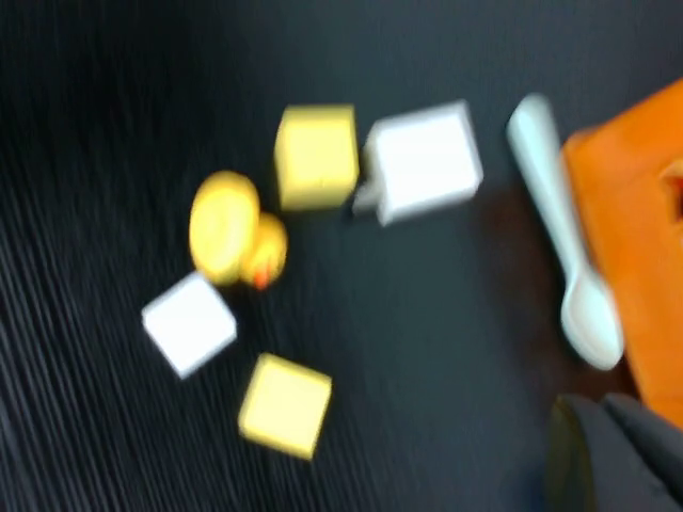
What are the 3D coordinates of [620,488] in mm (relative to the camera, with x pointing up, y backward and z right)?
(-29, -85, 37)

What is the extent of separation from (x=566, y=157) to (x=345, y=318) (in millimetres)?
178

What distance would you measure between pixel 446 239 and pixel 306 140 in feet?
0.35

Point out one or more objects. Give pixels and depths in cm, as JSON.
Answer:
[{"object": "spoon", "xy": [564, 257], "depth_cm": 41.1}]

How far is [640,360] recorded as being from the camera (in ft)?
1.33

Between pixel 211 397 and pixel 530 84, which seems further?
pixel 530 84

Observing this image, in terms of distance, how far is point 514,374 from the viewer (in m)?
0.40

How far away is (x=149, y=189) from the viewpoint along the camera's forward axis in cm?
35.4

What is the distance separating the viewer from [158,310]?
1.136ft

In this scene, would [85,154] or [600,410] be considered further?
[85,154]

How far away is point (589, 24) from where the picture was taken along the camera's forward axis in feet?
1.42

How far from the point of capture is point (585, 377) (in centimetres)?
41.2

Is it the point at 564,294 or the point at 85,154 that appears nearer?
the point at 85,154

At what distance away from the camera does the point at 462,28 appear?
0.41 meters

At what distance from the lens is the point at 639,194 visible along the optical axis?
1.202ft

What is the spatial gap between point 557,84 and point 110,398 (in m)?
0.33

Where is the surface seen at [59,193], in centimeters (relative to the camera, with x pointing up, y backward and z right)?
(4.1, -34.7, -14.9)

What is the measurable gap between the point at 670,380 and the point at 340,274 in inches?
8.16
